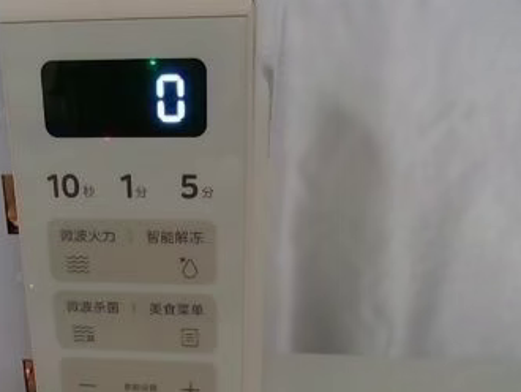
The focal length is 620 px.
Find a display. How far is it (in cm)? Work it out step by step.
Pixel: (104, 97)
Edges: (43, 98), (206, 98)
Size in pixels = 206 - 43 = 163 px
Actual size ≈ 5.2 cm
Depth = focal length · actual size / size in pixels = 620 · 5.2 / 163 = 19.8 cm
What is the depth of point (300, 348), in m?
0.613
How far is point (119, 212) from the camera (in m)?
0.210
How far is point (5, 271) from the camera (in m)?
0.223
